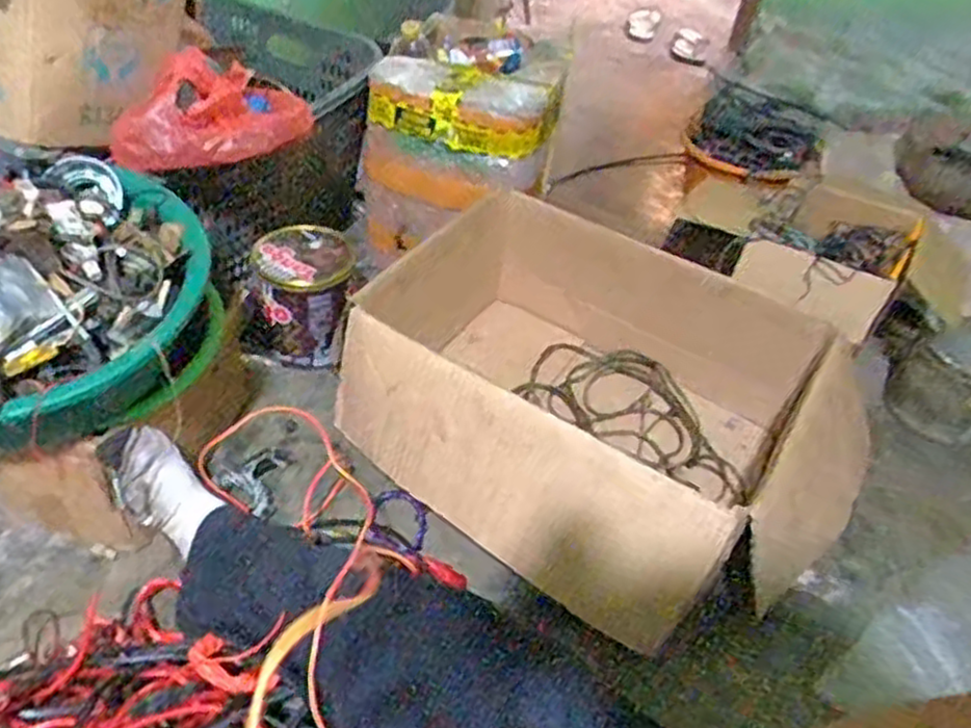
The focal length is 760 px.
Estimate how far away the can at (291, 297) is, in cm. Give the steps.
Edges: (297, 224), (297, 368)
Physical span ~ 21.1 cm
Apparent span = 368 - 224 = 144 px
Depth = focal length * physical span / apparent span = 760 * 21.1 / 144 = 111.4 cm
